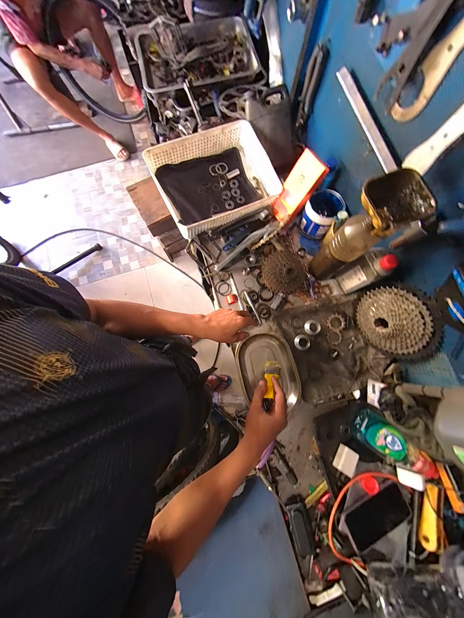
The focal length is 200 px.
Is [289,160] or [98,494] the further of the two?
[289,160]

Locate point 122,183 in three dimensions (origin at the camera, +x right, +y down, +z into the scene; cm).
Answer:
(-92.9, -106.4, 168.8)

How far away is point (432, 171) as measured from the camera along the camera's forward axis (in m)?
0.334

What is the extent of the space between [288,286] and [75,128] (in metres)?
2.294

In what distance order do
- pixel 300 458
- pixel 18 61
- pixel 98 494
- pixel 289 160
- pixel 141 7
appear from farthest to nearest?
1. pixel 18 61
2. pixel 141 7
3. pixel 289 160
4. pixel 300 458
5. pixel 98 494

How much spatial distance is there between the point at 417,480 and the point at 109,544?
59.4 centimetres

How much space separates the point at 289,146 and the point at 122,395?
0.803 m

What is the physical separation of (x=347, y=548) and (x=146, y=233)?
1859 millimetres

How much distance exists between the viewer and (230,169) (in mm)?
641

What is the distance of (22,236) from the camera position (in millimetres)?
1518

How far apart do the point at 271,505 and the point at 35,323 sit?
95.3 centimetres

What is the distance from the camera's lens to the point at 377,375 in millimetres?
542

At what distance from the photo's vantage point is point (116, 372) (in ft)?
0.790

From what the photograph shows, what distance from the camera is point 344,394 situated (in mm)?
553

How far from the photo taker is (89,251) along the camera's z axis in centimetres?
150.6

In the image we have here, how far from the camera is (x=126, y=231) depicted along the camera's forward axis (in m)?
1.558

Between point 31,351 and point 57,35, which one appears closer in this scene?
point 31,351

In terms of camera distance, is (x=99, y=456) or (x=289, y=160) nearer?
(x=99, y=456)

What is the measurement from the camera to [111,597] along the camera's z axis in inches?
6.45

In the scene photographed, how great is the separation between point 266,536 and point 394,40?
1.234m

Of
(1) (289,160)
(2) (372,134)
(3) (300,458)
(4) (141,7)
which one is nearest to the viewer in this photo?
(2) (372,134)

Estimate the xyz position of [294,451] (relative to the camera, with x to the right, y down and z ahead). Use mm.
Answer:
(167, 378, 527)

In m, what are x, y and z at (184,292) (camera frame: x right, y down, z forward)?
(-0.374, -0.130, 1.549)
